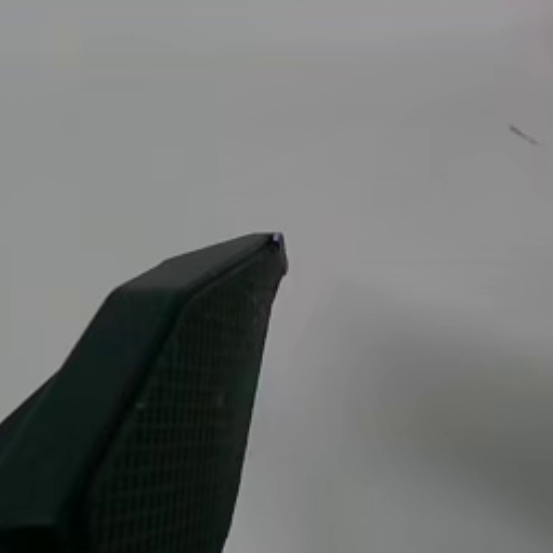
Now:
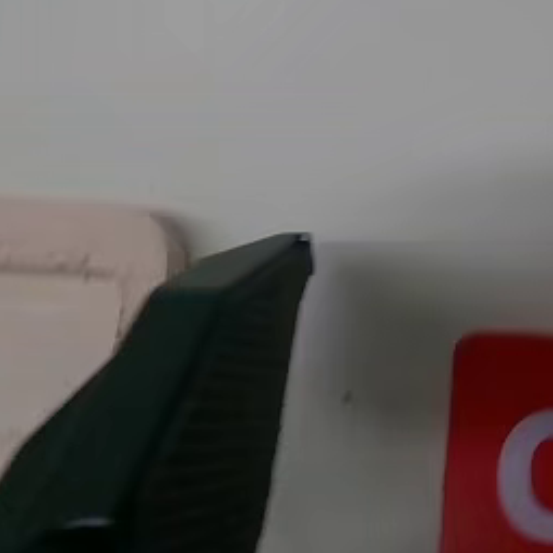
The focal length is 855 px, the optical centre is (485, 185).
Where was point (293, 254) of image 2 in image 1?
on the gripper
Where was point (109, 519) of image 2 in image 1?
on the gripper
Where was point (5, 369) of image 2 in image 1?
out of view
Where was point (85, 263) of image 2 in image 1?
out of view
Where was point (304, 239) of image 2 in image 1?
on the gripper
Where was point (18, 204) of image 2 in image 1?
out of view
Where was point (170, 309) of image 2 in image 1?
on the gripper
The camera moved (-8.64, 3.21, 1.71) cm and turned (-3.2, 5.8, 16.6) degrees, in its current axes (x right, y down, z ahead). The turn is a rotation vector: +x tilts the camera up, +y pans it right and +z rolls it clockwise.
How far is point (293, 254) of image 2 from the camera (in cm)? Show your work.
In image 1: it moves with the camera, so can't triangulate
Estimated depth: about 9.3 cm
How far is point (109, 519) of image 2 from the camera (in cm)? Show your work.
In image 1: it moves with the camera, so can't triangulate
Estimated depth: about 5.8 cm
